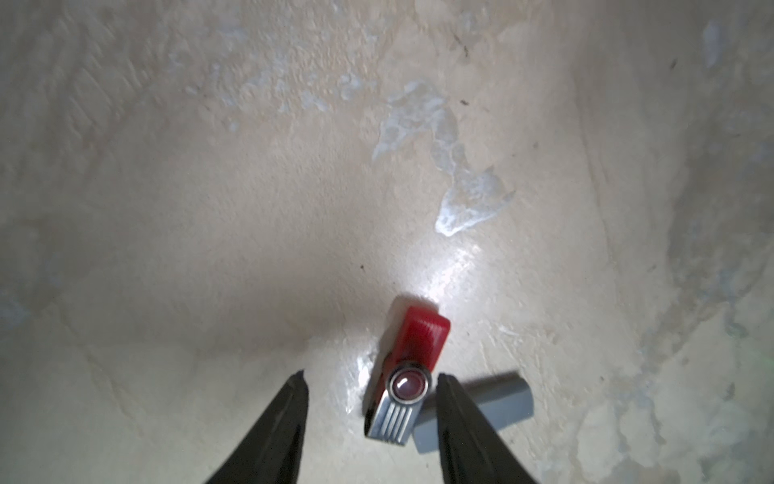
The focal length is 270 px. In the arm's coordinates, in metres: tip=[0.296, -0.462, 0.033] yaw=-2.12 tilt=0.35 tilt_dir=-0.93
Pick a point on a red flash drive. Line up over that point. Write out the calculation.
Red flash drive: at (404, 385)
Going straight down, the gripper lands at: (372, 367)
Error right in the picture ≈ 0.012 m
Error up in the picture ≈ -0.004 m
Picture right, in the arm's axes = (cos(yaw), sin(yaw)) = (cos(-2.12), sin(-2.12)) = (-0.522, -0.853)
Picture up, in the arm's axes = (-sin(yaw), cos(yaw)) = (0.853, -0.522)
Move = error right * picture right + error up * picture up = 0.012 * (-0.522, -0.853) + (-0.004) * (0.853, -0.522) = (-0.010, -0.008) m
Goal = tip + move = (0.296, -0.462) + (-0.010, -0.008) = (0.286, -0.470) m
Distance to move = sqrt((-0.010)^2 + (-0.008)^2) = 0.013 m
Lined up before moving (within 0.02 m)? 0.013 < 0.02, so yes
